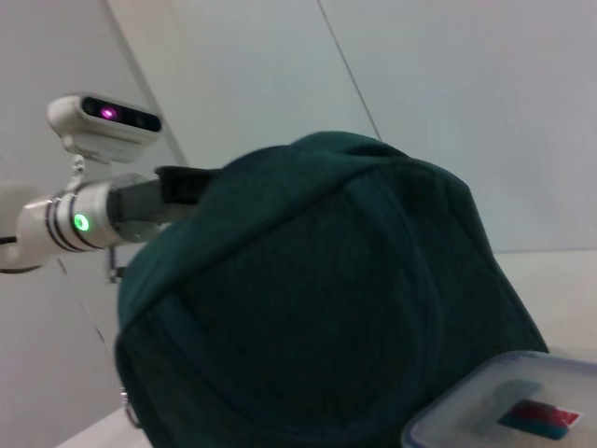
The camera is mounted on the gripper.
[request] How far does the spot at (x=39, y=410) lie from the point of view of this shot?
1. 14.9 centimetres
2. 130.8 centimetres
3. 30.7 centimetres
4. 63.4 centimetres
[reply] 2
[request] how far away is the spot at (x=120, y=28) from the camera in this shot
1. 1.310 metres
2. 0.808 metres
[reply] 1
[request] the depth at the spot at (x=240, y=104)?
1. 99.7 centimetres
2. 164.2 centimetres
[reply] 1
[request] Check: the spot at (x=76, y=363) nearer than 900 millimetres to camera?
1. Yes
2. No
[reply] 2
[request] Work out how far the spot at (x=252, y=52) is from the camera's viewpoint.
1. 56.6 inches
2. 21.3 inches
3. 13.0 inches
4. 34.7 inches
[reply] 4
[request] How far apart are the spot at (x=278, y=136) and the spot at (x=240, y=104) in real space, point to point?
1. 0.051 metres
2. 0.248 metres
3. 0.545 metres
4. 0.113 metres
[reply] 4
